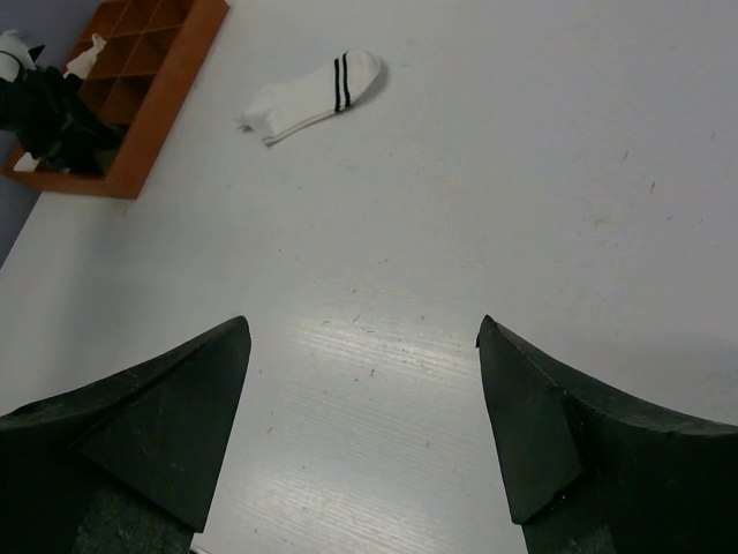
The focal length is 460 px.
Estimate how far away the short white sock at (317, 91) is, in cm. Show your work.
Physical size ≈ 18.6 cm
Opposite edges: (244, 127), (380, 62)
Size in pixels = √((380 − 244)² + (127 − 62)²) = 151 px
Distance from the camera = focal length × physical size / size in pixels = 460 × 18.6 / 151 = 56.7 cm
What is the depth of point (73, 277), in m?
0.591
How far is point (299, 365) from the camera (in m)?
0.415
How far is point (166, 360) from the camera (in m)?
0.104
